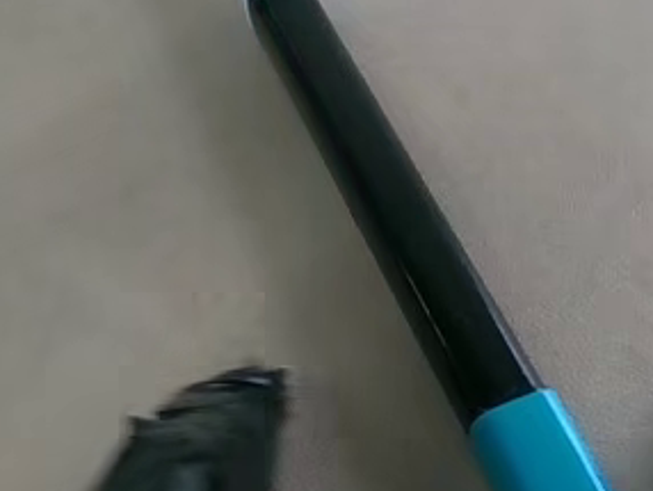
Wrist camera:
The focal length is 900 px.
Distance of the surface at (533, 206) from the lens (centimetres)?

12 centimeters

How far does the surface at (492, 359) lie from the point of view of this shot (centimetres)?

10 centimeters

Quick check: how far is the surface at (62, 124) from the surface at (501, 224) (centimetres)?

7 centimeters

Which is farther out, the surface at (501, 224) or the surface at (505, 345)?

The surface at (501, 224)

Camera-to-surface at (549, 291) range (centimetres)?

11 centimeters

